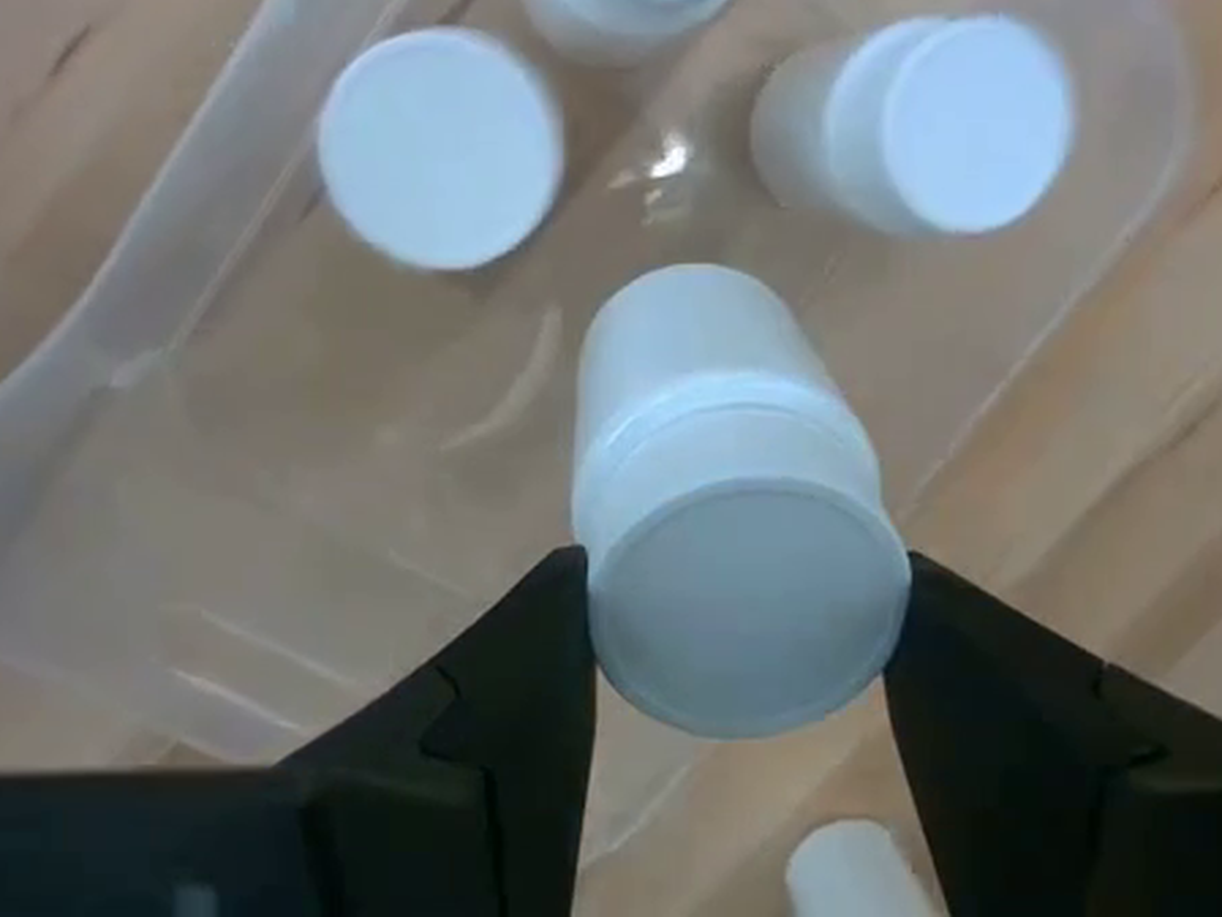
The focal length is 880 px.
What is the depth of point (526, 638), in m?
0.080
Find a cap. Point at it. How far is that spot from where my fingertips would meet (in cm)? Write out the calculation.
Where the fingertips would meet: at (739, 591), depth ≈ 11.0 cm
Cap: at (442, 145), depth ≈ 13.6 cm
Forward = object depth − fingertip depth = 13.6 − 11.0 = 2.6 cm
Right of the fingertips ≈ -4.3 cm
Down from the fingertips ≈ -6.4 cm
Total distance = √(forward² + right² + down²) = √(2.6² + (-4.3)² + (-6.4)²) = 8.1 cm
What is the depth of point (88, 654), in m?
0.229
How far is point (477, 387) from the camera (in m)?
0.225
